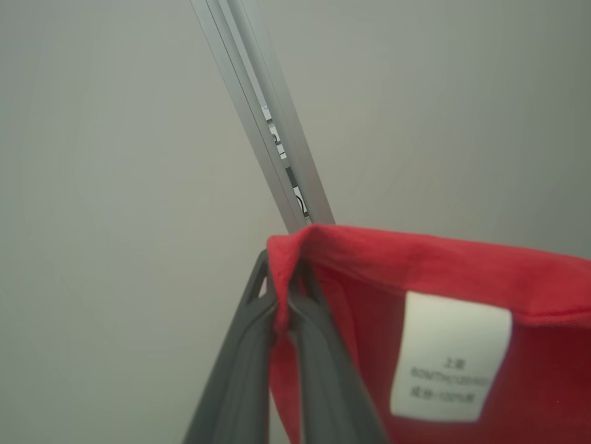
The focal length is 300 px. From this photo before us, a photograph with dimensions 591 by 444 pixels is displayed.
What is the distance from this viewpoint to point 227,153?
16.18 inches

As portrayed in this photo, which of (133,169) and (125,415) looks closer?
(133,169)

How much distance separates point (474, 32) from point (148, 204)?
20.73 inches

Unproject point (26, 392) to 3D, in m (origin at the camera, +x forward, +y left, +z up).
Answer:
(0.418, 0.411, -0.259)

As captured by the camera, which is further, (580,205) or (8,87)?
(580,205)

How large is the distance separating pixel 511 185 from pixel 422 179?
0.582ft

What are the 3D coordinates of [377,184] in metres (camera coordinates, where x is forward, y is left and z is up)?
(0.477, -0.126, 0.058)

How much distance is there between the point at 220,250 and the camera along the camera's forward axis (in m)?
0.439

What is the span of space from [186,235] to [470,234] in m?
0.475

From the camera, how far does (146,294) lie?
427 millimetres

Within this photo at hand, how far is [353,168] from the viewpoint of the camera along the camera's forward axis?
46.2 centimetres

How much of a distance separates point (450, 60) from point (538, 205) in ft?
1.030

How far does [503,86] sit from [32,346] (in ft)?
2.661

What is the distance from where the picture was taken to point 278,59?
1.321 ft

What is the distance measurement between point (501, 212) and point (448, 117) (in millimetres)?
204

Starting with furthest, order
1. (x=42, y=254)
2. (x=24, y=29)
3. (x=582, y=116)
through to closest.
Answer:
(x=582, y=116) > (x=42, y=254) > (x=24, y=29)

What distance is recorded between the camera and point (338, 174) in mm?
460

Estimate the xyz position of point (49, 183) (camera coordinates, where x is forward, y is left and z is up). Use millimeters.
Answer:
(365, 309, 49)

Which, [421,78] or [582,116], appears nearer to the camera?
[421,78]

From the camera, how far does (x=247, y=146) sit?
1.370 feet

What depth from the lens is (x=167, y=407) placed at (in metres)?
0.478

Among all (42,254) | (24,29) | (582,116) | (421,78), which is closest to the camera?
(24,29)

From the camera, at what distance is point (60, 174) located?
0.366 m
